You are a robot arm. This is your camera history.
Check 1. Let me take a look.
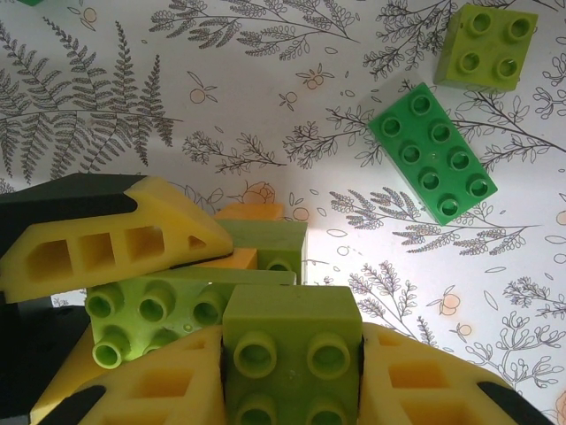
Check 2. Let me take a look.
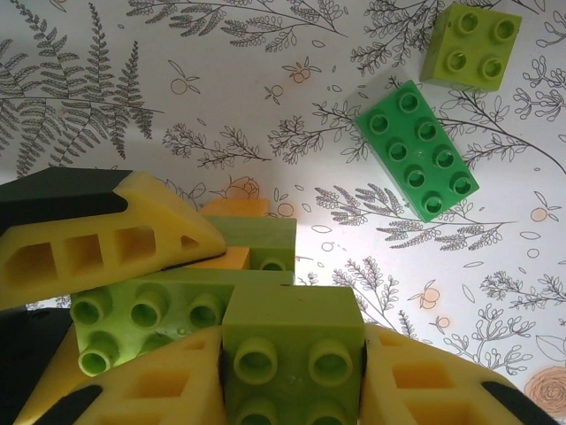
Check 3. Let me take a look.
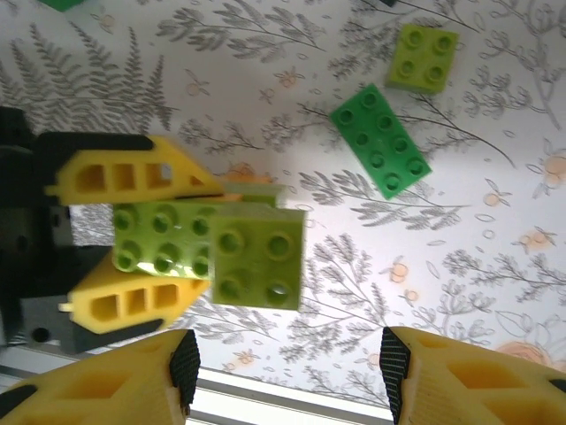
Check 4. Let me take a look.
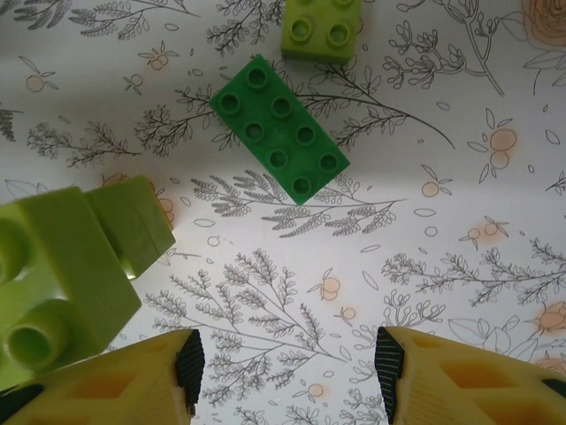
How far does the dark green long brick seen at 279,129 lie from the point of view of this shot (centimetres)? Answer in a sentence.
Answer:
From the viewpoint of this photo, the dark green long brick seen at 279,129 is 15.5 cm away.
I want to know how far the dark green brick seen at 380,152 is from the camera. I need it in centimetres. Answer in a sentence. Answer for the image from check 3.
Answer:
Relative to the camera, the dark green brick seen at 380,152 sits at a depth of 20.5 cm.
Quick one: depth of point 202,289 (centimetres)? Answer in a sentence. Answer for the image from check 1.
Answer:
The depth at point 202,289 is 9.8 cm.
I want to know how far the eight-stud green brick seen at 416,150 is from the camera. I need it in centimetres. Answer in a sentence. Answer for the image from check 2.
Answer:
Looking through the camera, the eight-stud green brick seen at 416,150 is about 16.5 cm away.
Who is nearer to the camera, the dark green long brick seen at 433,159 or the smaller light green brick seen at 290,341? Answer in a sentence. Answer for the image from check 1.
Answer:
Between the dark green long brick seen at 433,159 and the smaller light green brick seen at 290,341, the one closer to the camera is the smaller light green brick.
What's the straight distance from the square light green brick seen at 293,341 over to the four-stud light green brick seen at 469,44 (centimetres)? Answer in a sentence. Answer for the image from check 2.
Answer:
Taking depth into account, the square light green brick seen at 293,341 and the four-stud light green brick seen at 469,44 are 15.2 cm apart.
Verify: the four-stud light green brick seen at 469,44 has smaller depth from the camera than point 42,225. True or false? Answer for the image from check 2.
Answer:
False.
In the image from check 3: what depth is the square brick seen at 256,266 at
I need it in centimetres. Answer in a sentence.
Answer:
Measured from the camera, the square brick seen at 256,266 is 11.5 cm away.
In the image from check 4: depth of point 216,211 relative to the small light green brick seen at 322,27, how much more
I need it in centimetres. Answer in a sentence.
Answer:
Compared with the small light green brick seen at 322,27, point 216,211 is farther from the lens by 3.9 cm.
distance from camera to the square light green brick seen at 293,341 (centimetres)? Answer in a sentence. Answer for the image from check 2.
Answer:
Looking through the camera, the square light green brick seen at 293,341 is about 7.6 cm away.
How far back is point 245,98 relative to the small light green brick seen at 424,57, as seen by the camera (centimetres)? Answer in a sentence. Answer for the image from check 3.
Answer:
Point 245,98 is farther from the camera than the small light green brick seen at 424,57 by 3.5 cm.
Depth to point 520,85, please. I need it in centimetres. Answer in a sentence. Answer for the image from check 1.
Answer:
Point 520,85 sits 17.0 cm from the camera.
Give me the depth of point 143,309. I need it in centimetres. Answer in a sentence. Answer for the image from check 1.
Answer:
The depth at point 143,309 is 10.1 cm.
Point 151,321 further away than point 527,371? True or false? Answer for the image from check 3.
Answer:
True.
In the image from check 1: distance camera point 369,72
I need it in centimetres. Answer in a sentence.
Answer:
From the look of it, point 369,72 is 17.7 cm from the camera.
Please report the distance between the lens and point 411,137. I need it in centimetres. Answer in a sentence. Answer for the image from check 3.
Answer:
Seen from the camera, point 411,137 lies at a depth of 22.0 cm.
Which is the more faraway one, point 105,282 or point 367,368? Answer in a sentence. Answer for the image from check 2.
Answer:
Depth comparison of point 105,282 and point 367,368: the farther is point 105,282.
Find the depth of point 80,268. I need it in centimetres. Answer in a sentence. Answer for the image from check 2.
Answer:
The depth at point 80,268 is 8.9 cm.
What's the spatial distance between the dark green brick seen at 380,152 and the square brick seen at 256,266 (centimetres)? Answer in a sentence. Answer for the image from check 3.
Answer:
The dark green brick seen at 380,152 and the square brick seen at 256,266 sit about 12.3 cm from each other.
